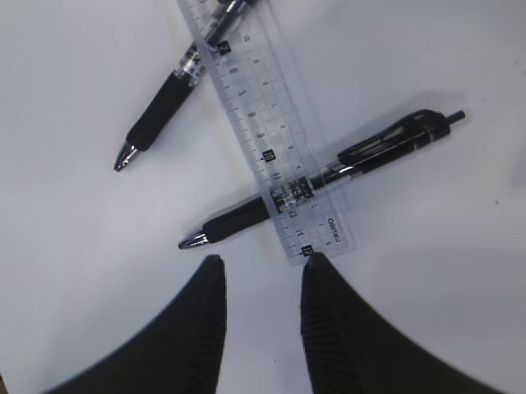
Centering the tool tip on the pen at (426,126) calls for a sideways translation of 8 centimetres right.
Relative to where the gripper currently aims, the ruler lies 1 centimetre left and 5 centimetres up.
The up/down offset of the pen at (426,126) from the tool axis, in the gripper's frame, is 2 centimetres up.
Projected onto the approach axis, the distance from the fingertips to the pen at (426,126) comes to 7 centimetres.
